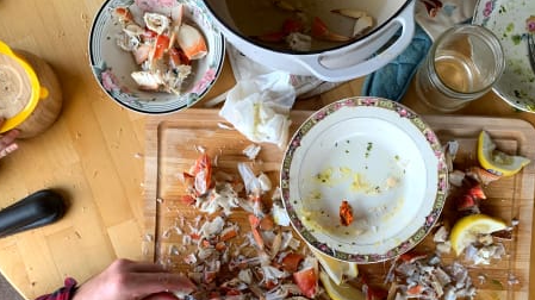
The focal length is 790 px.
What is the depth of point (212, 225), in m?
1.02
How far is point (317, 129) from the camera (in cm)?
99.4
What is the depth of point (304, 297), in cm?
100.6
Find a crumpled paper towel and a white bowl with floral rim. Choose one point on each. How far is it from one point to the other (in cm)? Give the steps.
Crumpled paper towel: at (261, 107), depth ≈ 99.0 cm
White bowl with floral rim: at (364, 179), depth ≈ 101.3 cm
Offset in the image plane ≈ 15.8 cm
Depth offset = 101.3 - 99.0 = 2.3 cm
Total distance = √(offset in the image plane² + depth offset²) = √(15.8² + 2.3²) = 16.0 cm
